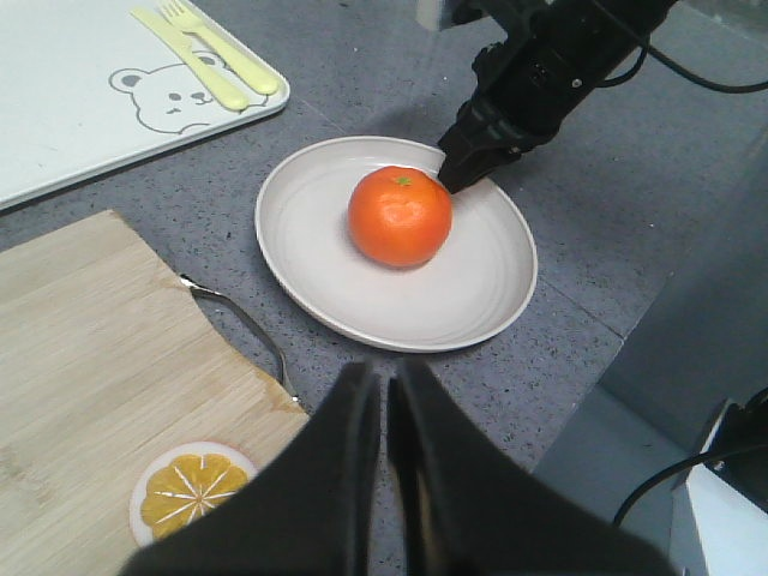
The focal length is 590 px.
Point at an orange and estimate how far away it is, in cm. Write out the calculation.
Pixel: (401, 210)
Endpoints: (353, 193), (445, 239)
Apparent span = √((445 − 353)² + (239 − 193)²) = 103 px
Real span ≈ 7.1 cm
Depth = focal length × real span / apparent span = 590 × 7.1 / 103 = 40.7 cm
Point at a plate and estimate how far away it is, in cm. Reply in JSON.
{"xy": [451, 303], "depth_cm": 40.8}
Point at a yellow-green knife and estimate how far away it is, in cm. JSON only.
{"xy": [233, 99], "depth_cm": 49.0}
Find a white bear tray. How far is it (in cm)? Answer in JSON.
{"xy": [97, 99], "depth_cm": 46.1}
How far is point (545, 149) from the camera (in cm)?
56.0
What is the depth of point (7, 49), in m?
0.476
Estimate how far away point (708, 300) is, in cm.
106.6
